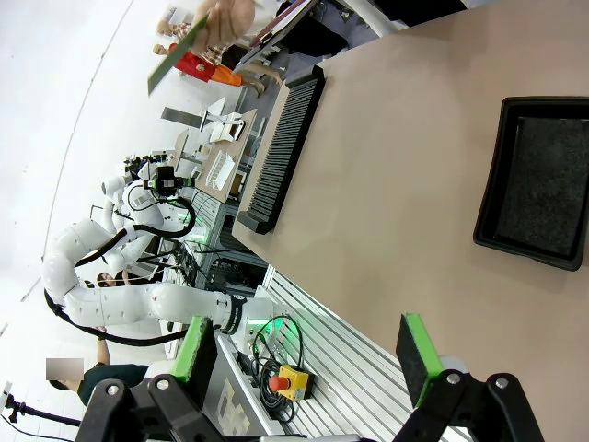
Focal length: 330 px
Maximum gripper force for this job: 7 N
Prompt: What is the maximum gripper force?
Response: 7 N

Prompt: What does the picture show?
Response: It shows a sideways view of a robotics workspace with a tan table, a black tray, a black rack, white robot arms and people in the background.

Prompt: What's the distance from my viewpoint to the point at (531, 401), in inches? Format: JSON
Response: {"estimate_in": 9.7}

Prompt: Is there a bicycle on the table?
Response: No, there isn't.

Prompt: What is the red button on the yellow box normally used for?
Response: It is normally used to stop a machine quickly in an emergency.

Prompt: Camera-wise, the point at (211, 86) or the point at (145, 22), which is closer? Format: JSON
Response: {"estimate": "point at (145, 22)"}

Prompt: Which of the point at (394, 50) or the point at (380, 252) is the shorter distance from the camera? Format: JSON
Response: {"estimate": "point at (380, 252)"}

Prompt: What's the z-distance of the tray at (538, 183) from the camera, in inches? Format: JSON
Response: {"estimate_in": 11.7}

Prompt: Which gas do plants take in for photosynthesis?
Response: Carbon dioxide

